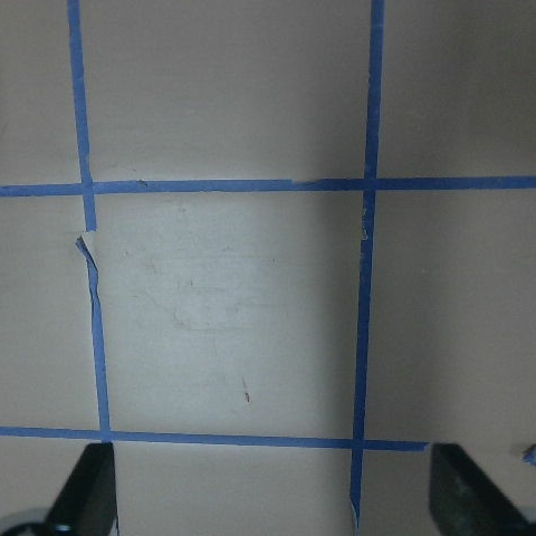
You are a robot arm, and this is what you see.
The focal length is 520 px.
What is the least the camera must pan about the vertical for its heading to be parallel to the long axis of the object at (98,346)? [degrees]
7
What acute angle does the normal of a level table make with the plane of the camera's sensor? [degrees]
77
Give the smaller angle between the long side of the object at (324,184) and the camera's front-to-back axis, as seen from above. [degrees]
86
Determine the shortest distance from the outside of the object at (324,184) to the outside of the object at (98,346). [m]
0.045
